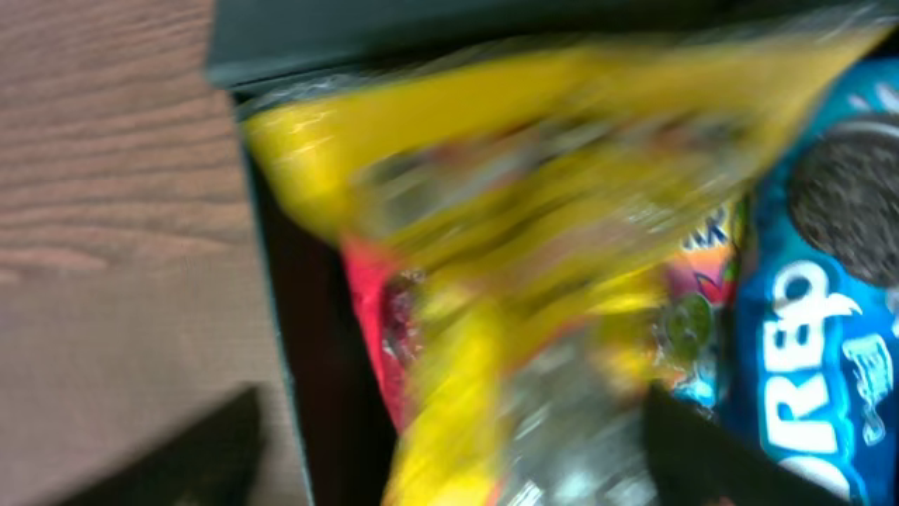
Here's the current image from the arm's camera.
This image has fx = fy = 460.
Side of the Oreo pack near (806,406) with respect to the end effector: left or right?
Right
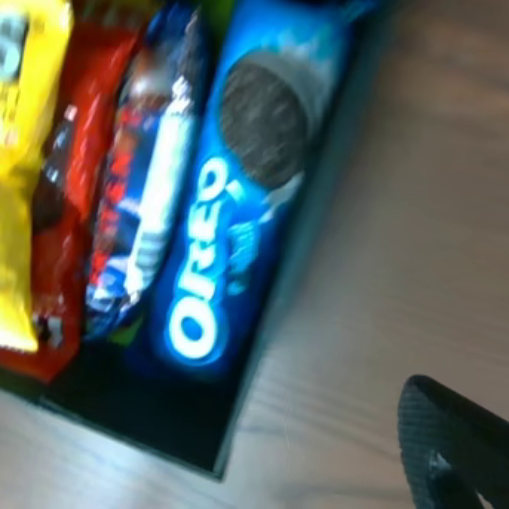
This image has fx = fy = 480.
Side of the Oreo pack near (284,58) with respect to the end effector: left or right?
Right
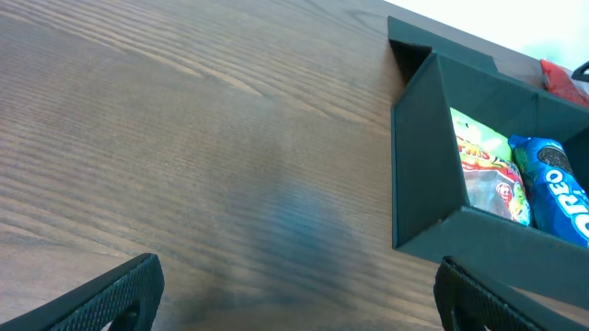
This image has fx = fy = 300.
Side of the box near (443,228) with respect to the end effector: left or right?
Right
